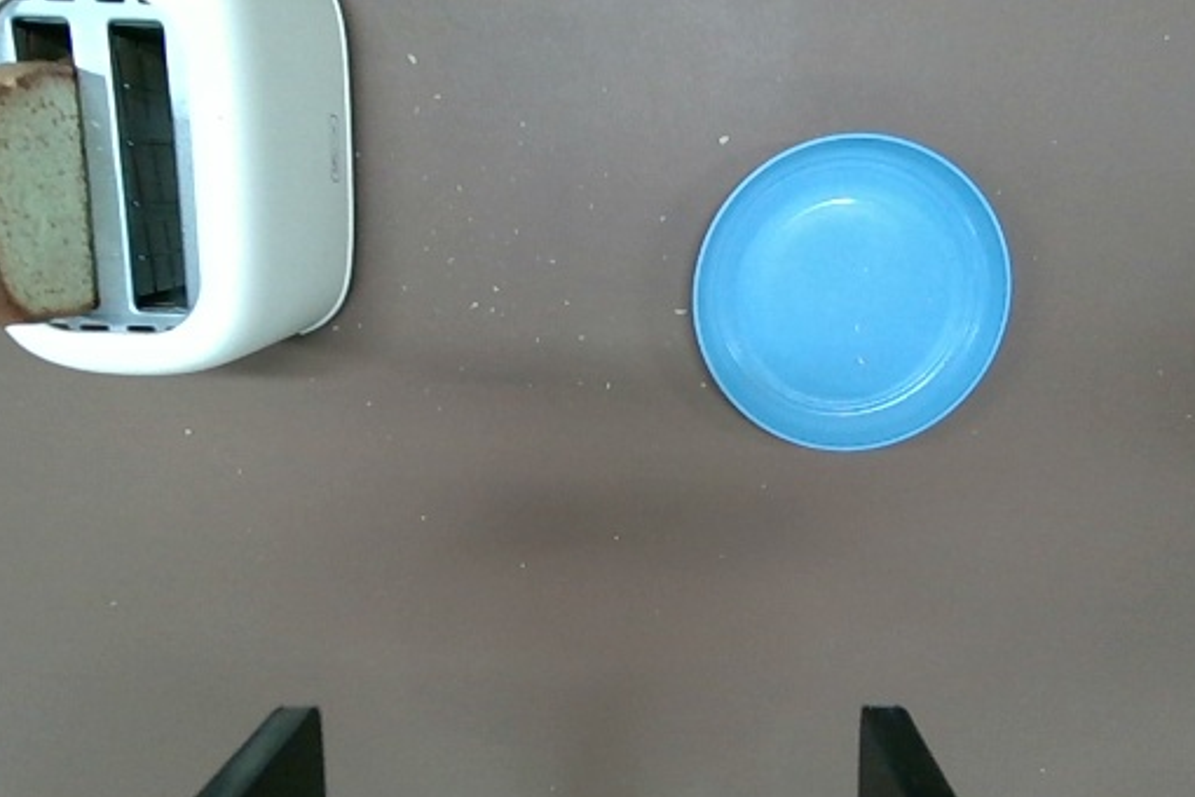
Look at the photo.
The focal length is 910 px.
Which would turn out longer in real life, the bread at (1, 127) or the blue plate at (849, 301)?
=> blue plate
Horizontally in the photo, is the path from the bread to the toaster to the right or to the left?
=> right
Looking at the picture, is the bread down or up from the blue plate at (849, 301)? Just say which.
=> up
